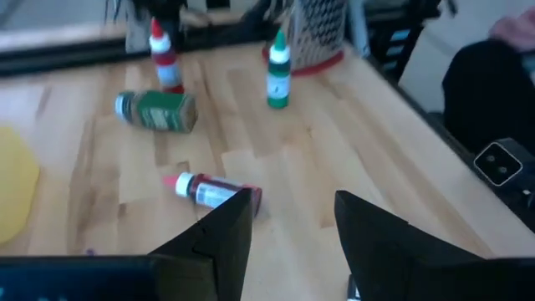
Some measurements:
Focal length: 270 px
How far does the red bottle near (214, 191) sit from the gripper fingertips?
22.1 cm
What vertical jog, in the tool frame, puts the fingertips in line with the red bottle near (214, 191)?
9.5 cm down
